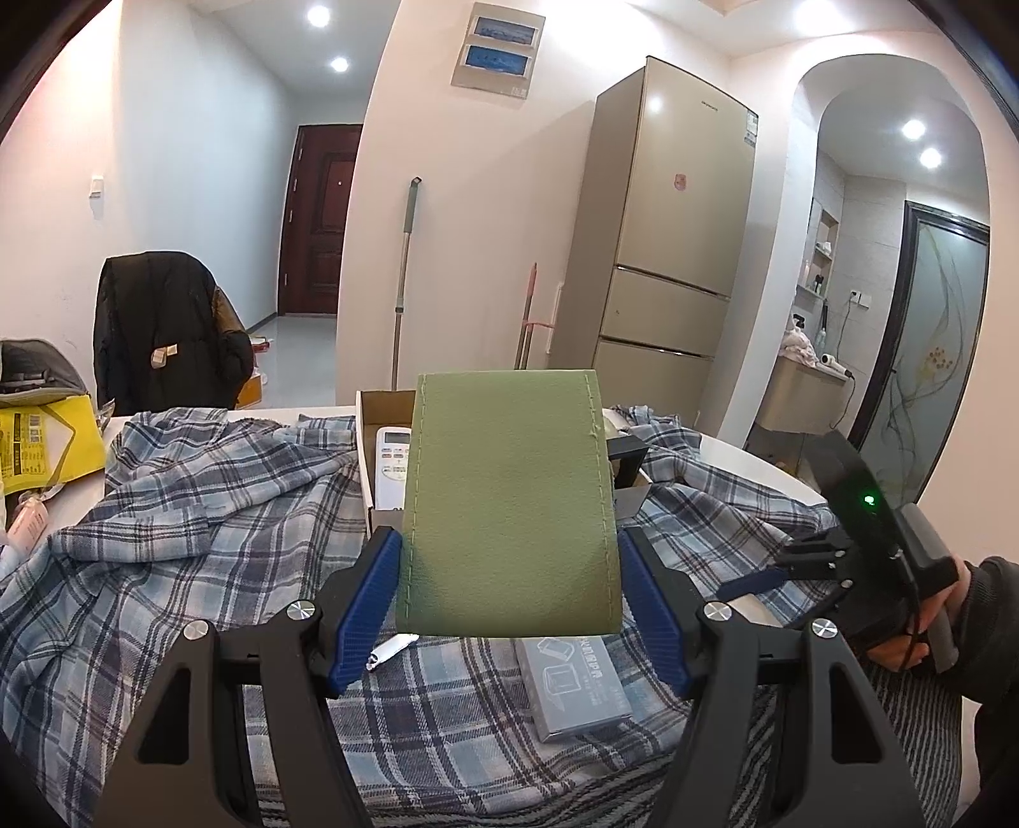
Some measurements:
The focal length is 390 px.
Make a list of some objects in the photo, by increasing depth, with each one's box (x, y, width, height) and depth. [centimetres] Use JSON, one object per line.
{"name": "gray cardboard box", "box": [515, 636, 117, 106], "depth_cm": 16.6}
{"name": "white remote control", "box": [374, 427, 37, 83], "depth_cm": 34.7}
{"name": "open cardboard box", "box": [355, 390, 296, 144], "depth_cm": 39.0}
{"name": "beige refrigerator", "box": [548, 58, 210, 367], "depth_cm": 108.6}
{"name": "brown wooden door", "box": [278, 125, 84, 190], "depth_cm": 321.4}

